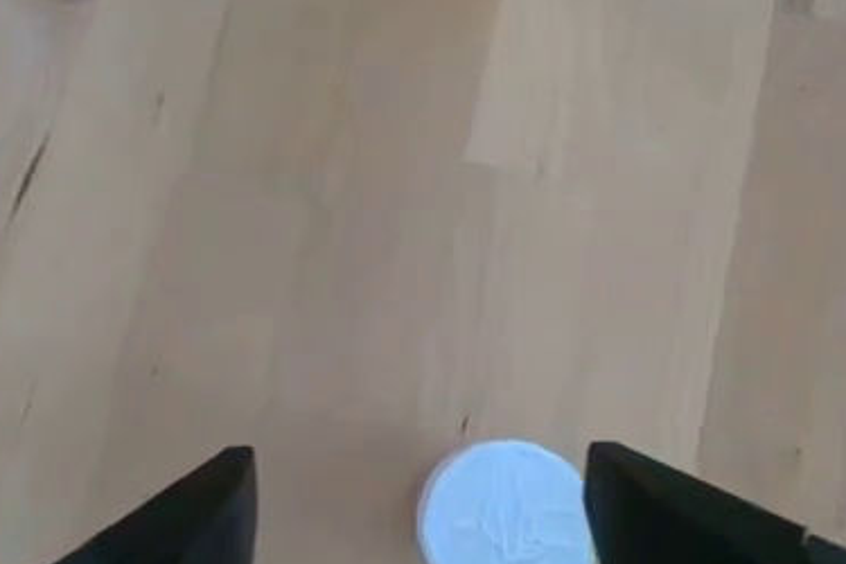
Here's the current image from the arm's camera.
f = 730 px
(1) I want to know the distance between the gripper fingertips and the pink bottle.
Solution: 5.4 cm
